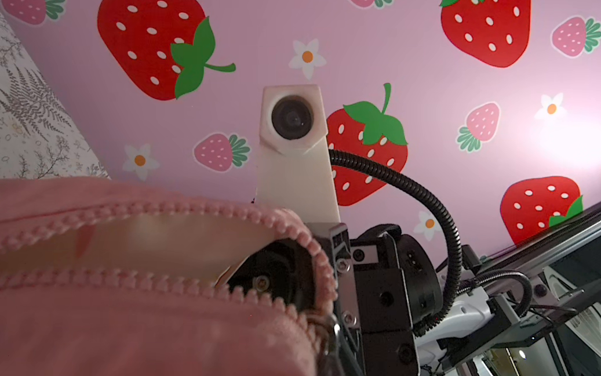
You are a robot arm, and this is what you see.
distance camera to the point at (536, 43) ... 665mm
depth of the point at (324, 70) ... 662mm
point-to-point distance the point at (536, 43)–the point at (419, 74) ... 219mm
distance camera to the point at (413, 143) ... 710mm
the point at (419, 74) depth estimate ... 672mm
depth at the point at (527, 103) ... 700mm
